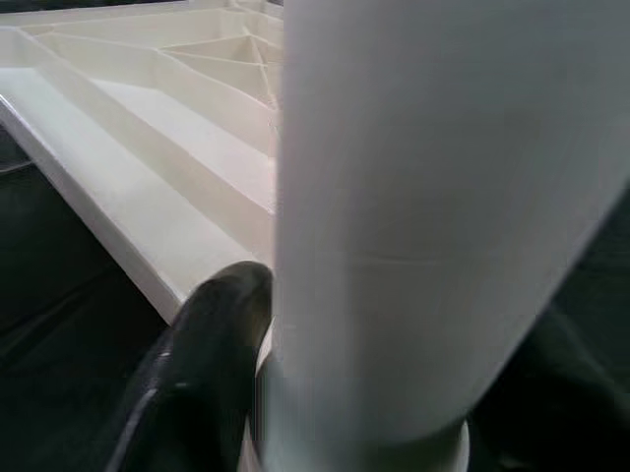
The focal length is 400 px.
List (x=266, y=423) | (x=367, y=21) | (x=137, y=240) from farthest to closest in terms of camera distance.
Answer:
1. (x=137, y=240)
2. (x=266, y=423)
3. (x=367, y=21)

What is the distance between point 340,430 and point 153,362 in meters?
0.03

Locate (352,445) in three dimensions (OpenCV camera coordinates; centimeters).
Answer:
(0.6, 3.3, 6.1)

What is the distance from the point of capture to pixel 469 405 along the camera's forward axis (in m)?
0.06

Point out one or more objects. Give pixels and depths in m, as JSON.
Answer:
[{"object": "leg", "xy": [433, 196], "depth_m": 0.052}]

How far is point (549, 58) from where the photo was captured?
4.4 centimetres

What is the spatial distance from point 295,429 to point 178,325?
0.03 m

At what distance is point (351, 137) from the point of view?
5.2cm

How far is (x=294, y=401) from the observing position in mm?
62

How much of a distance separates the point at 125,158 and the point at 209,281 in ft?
0.47

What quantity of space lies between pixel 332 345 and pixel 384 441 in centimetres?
1.8

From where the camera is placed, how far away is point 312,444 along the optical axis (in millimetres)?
63

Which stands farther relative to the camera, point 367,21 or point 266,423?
point 266,423

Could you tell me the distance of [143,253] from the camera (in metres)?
0.15

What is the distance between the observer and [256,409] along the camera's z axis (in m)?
0.07

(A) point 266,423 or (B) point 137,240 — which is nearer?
(A) point 266,423

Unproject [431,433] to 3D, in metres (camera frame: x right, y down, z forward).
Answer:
(0.018, 0.031, 0.061)

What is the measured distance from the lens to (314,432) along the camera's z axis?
62 mm
